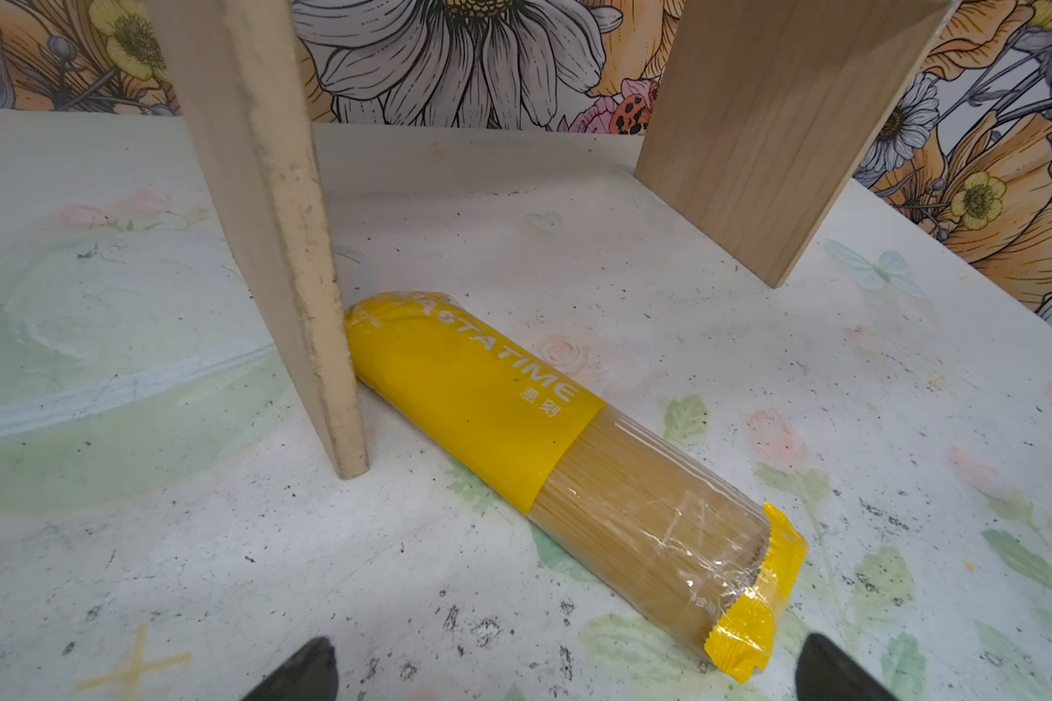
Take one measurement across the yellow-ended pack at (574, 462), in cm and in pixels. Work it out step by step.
True size ≈ 7.0 cm
Opposite edges: (534, 521), (613, 408)
Apparent size = sqrt((613 - 534)^2 + (521 - 408)^2) = 138 px
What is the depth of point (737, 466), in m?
0.287
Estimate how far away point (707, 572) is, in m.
0.206
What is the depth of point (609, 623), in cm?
21.5
